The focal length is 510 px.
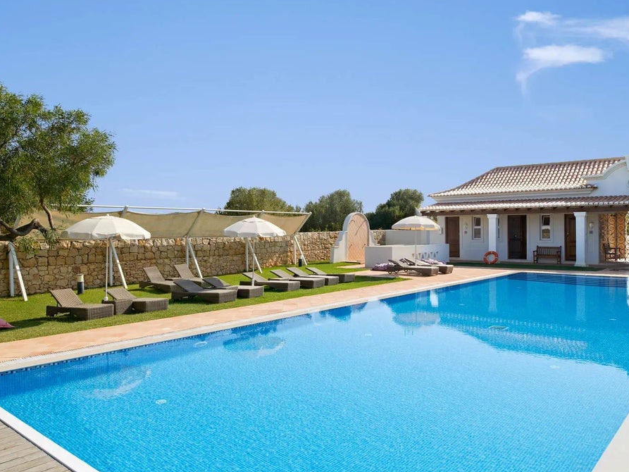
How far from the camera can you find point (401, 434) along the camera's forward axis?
5387 mm

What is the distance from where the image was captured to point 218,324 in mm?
10530

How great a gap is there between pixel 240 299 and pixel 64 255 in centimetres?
578

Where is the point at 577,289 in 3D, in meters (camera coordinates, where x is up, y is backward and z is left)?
(-1.81, -16.85, -8.95)

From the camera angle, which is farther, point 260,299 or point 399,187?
point 399,187

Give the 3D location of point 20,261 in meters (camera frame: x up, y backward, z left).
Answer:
(-0.71, -14.66, 8.32)

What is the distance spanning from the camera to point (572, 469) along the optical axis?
4.45 meters

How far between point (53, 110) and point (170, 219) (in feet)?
24.9

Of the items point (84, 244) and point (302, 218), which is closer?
point (84, 244)

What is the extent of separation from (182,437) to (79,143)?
789 cm

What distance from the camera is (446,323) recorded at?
457 inches

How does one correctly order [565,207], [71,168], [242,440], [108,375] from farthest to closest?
[565,207], [71,168], [108,375], [242,440]

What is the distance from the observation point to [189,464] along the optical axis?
4770mm

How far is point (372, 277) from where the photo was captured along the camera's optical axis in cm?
1940

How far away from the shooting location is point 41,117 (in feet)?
34.9

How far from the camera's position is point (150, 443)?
526cm

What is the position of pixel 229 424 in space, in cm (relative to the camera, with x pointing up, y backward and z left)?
(-214, -577, 97)

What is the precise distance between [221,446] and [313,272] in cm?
1342

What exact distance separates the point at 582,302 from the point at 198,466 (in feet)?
42.4

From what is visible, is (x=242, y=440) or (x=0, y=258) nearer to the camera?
(x=242, y=440)

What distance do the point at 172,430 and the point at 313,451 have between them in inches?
64.6

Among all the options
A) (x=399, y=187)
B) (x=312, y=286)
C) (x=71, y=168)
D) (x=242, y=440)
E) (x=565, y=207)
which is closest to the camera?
(x=242, y=440)

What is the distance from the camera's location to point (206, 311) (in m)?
12.2
